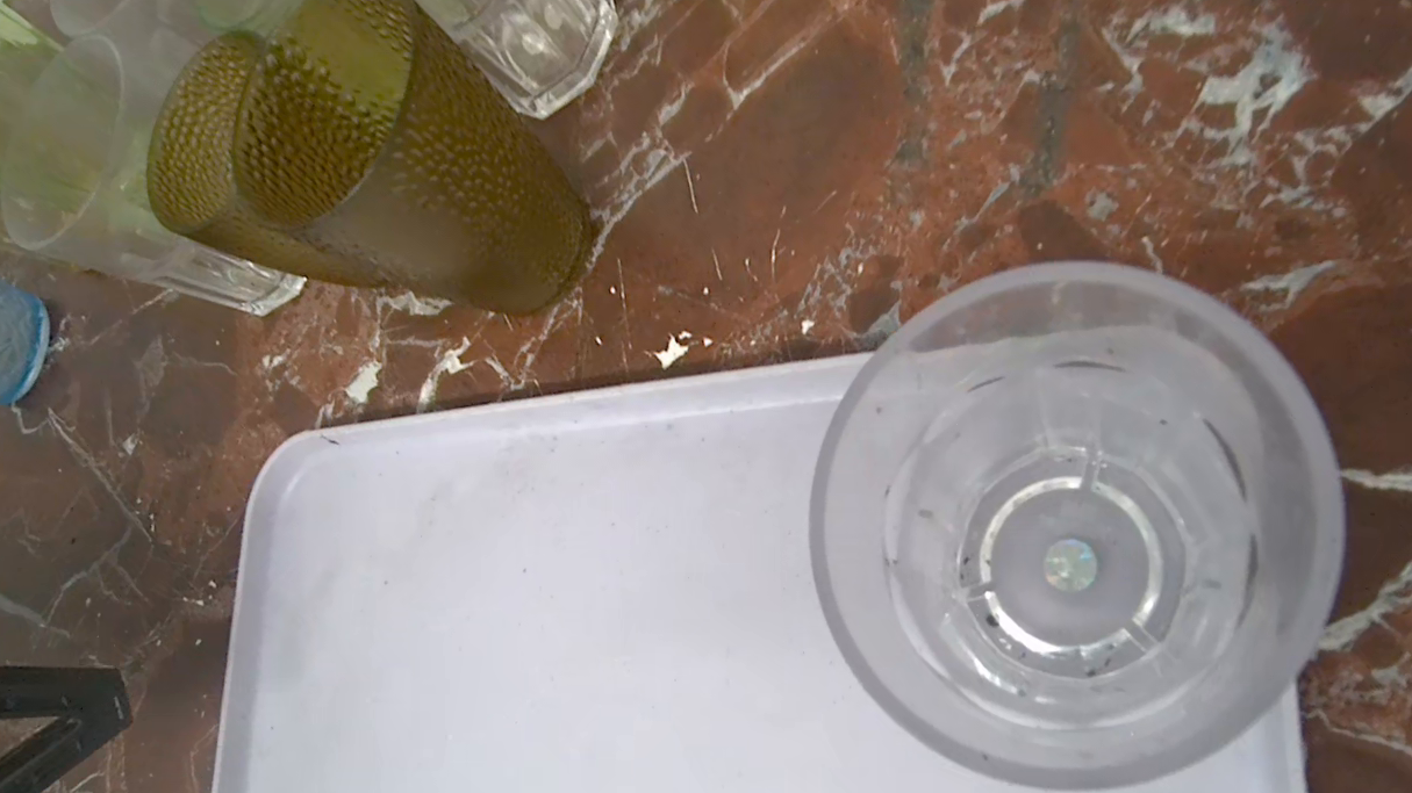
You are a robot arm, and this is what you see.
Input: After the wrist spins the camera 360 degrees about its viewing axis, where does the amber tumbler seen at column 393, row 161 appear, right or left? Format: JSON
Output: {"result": "left"}
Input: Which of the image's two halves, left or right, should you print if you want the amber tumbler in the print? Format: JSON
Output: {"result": "left"}
